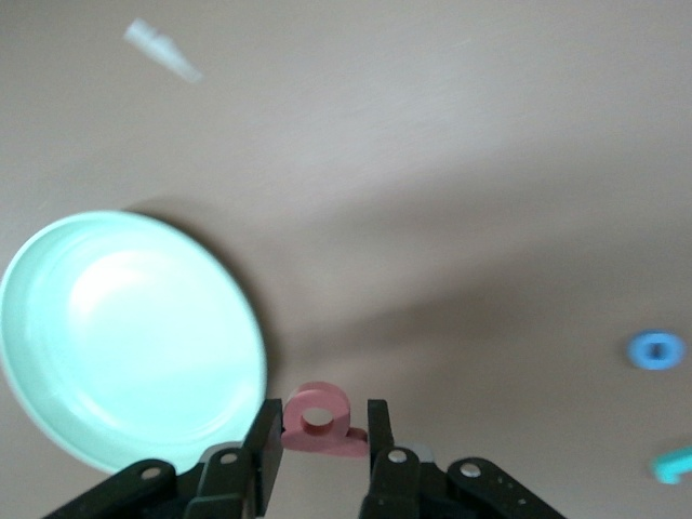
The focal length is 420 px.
The surface at [624, 84] is how far from the surface at [257, 260]?
(a) 20.1 in
(b) 13.7 in
(c) 9.4 in
(d) 29.4 in
(c)

distance from camera to the surface at [542, 160]?
(a) 9.6 in
(b) 4.8 in
(a)

The surface at [300, 469] — depth?
(a) 20.3 in
(b) 12.4 in
(b)

Is the surface at [624, 84] farther from the camera than the surface at [575, 461]?
(a) Yes
(b) No
(b)

From the camera, how far is the surface at [136, 300]?
(a) 1.2 in
(b) 11.7 in
(c) 2.6 in
(d) 5.5 in
(b)

In this picture, how far from the camera is the surface at [108, 369]?
(a) 18.8 in
(b) 12.3 in
(b)

